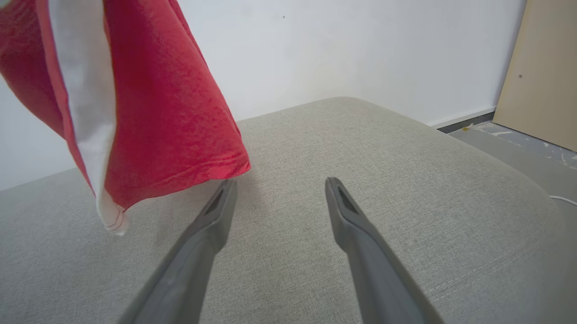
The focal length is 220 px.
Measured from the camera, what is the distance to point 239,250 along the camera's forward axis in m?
0.220

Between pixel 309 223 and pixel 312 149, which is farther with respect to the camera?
pixel 312 149

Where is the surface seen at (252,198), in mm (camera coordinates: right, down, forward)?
(-45, 24, 271)

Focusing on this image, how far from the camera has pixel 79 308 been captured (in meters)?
0.196

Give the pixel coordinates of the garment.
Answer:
(148, 112)

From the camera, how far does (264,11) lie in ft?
1.904

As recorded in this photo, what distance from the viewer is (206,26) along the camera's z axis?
22.28 inches

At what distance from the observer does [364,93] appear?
2.451ft

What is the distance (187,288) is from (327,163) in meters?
0.262

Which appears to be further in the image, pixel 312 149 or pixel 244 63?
pixel 244 63

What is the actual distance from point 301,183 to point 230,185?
0.181 m

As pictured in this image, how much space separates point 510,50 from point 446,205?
3.348ft

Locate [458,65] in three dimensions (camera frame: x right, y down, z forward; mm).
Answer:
(618, -415, 769)

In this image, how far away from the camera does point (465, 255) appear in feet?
0.632

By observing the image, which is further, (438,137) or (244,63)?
(244,63)

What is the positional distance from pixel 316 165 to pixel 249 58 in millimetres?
485

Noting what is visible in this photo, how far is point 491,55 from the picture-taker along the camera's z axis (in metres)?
0.775

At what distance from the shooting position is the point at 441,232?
0.684ft
